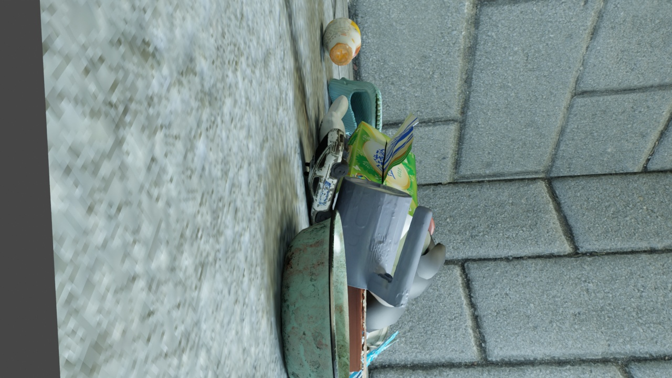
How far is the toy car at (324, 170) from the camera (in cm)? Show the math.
Opposite edges: (343, 132), (310, 223)
True size ≈ 10.0 cm
Size in the image = sqrt((343 - 310)^2 + (223 - 132)^2) = 97 px
Focal length ≈ 480 px
Depth = focal length * true size / size in the image = 480 * 10.0 / 97 = 49.5 cm
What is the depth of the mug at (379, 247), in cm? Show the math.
Opposite edges: (389, 186), (360, 288)
True size ≈ 11.4 cm
Size in the image = sqrt((389 - 360)^2 + (288 - 186)^2) = 106 px
Depth = focal length * true size / size in the image = 480 * 11.4 / 106 = 51.6 cm
